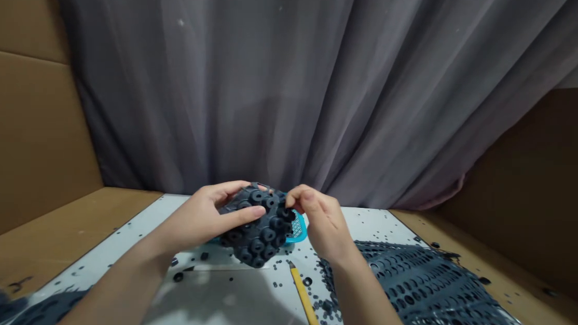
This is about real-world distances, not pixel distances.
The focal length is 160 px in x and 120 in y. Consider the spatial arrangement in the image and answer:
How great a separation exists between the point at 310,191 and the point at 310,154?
0.981 ft

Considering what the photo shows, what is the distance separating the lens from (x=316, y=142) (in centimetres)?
43.0

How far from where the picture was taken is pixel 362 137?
17.94 inches

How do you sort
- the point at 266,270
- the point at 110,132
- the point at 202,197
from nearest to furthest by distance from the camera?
the point at 202,197 → the point at 266,270 → the point at 110,132

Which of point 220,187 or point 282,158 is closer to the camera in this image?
point 220,187

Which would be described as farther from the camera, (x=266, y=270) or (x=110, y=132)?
(x=110, y=132)

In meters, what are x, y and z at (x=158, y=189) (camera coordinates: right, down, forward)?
(-0.416, 0.112, 0.488)

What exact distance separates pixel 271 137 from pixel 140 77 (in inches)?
12.78

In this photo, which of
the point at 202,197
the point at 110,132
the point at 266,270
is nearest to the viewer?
the point at 202,197

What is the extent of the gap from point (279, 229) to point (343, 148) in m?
0.363

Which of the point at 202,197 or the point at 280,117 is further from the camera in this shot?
the point at 280,117

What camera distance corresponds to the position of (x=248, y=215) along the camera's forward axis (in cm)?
16.0

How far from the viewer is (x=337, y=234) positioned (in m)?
0.167

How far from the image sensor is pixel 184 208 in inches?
6.11

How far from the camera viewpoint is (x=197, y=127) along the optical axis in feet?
1.239

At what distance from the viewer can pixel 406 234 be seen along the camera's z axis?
51.8 centimetres

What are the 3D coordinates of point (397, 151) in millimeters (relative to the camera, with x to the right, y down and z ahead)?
(314, -44, 496)

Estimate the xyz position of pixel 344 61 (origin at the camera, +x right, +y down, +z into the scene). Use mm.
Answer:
(109, -265, 322)

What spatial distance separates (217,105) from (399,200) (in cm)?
72.2

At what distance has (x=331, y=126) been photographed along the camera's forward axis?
396 mm

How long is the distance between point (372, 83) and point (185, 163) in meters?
0.534

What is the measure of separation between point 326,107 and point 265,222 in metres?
0.342

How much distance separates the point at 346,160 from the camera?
497mm
